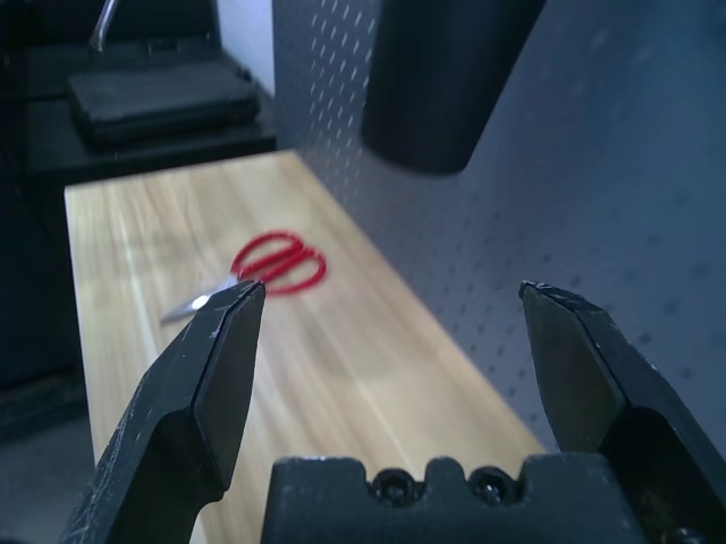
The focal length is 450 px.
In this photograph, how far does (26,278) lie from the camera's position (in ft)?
2.670

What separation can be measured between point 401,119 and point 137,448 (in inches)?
7.13

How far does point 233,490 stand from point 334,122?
14.84 inches

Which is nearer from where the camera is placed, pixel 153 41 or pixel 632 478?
pixel 632 478

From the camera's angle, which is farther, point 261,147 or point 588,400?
point 261,147

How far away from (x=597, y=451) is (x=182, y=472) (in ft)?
0.252

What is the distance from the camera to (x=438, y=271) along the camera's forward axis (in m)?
0.396

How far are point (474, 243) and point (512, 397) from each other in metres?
0.123

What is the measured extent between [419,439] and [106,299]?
295mm

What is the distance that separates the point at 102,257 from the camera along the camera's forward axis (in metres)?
0.438

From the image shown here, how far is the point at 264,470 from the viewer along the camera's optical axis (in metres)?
0.299

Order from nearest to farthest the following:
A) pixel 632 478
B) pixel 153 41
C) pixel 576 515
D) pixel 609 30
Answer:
pixel 576 515 → pixel 632 478 → pixel 609 30 → pixel 153 41

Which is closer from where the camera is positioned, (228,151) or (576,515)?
(576,515)

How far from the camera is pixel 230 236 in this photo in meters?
0.488

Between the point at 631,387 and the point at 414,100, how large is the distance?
0.520 ft

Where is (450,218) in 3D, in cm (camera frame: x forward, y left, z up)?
(36.1, -7.5, 4.1)

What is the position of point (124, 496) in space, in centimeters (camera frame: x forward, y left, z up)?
(6.1, 3.2, -3.2)

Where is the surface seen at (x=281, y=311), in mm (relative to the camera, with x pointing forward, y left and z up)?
(413, 69, -39)

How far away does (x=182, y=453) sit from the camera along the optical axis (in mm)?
78

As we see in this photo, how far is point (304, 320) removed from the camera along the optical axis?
1.337 ft

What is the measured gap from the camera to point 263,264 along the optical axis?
454 millimetres

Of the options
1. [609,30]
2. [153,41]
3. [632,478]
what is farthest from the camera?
[153,41]

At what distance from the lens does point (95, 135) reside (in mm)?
774
